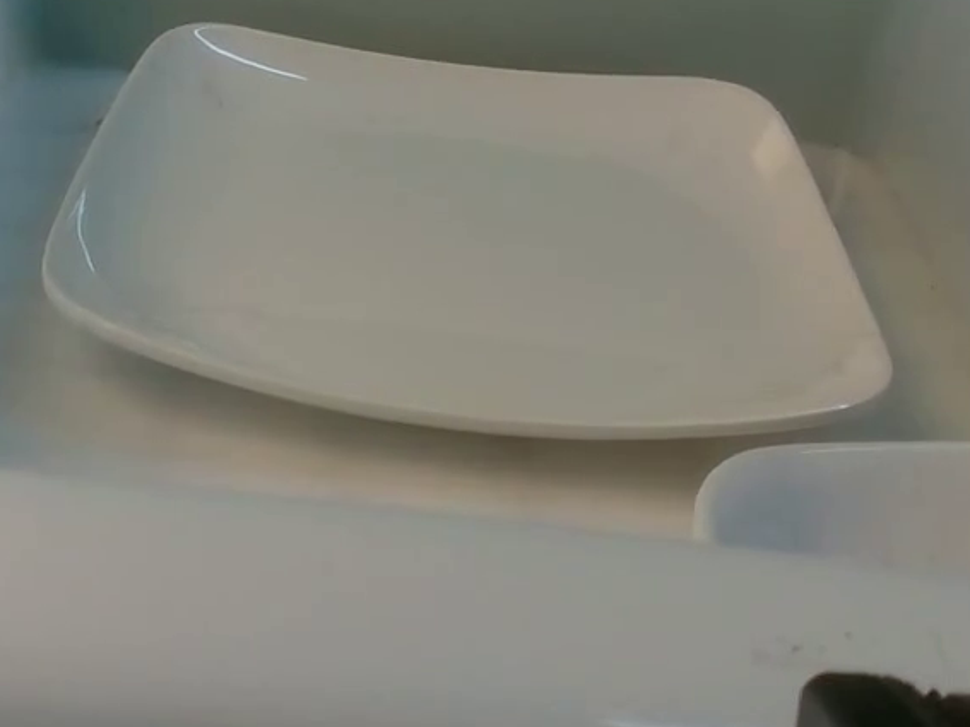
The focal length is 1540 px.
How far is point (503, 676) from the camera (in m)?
0.120
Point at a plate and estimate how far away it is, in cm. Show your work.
Location: (471, 248)
Opposite edges: (67, 196), (857, 285)
Apparent size = √((857 - 67)² + (285 - 196)²) = 795 px
Real size ≈ 22.9 cm
Distance from the camera = focal length × real size / apparent size = 1540 × 22.9 / 795 = 44.4 cm
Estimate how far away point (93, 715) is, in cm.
12.0
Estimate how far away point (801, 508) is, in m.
0.336
